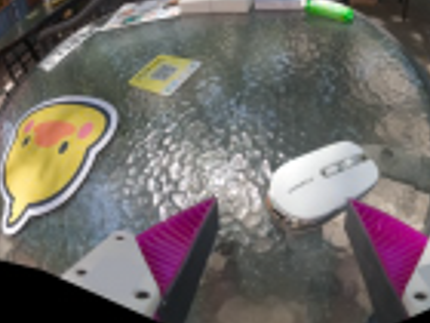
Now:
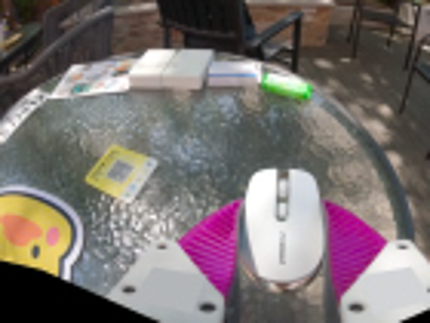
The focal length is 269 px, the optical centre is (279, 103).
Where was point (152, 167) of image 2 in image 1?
[195, 67]
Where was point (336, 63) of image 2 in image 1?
[387, 20]
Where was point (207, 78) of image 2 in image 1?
[254, 2]
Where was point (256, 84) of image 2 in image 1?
[301, 7]
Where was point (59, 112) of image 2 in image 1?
[109, 38]
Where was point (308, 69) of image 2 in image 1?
hidden
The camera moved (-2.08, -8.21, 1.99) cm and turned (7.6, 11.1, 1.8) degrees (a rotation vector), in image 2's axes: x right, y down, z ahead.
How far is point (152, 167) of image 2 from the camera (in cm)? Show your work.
Match in image 1: (195, 67)
Lens distortion: too large to triangulate
Estimated depth ≈ 32.1 cm
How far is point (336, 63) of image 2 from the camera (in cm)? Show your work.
Match in image 1: (387, 20)
Lens distortion: too large to triangulate
Estimated depth ≈ 238.6 cm
